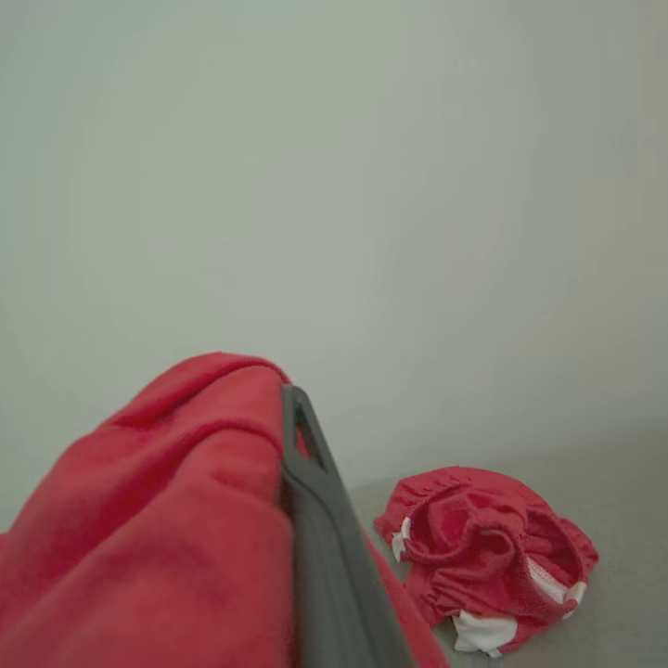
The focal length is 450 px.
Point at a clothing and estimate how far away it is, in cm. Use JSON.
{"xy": [501, 558], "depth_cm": 27.8}
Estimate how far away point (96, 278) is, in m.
0.69
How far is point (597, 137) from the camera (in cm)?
69.0
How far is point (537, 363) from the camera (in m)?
0.78
